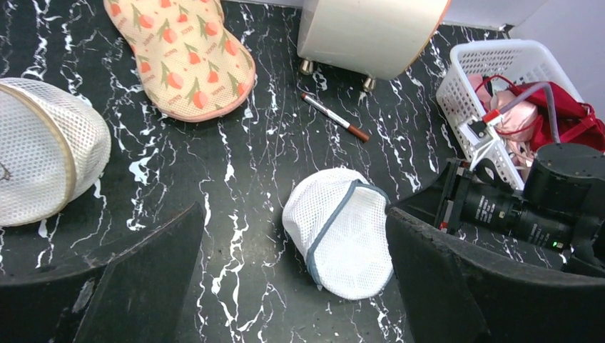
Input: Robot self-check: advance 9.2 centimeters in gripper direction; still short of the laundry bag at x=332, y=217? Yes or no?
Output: yes
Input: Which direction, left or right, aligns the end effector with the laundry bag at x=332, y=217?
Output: right
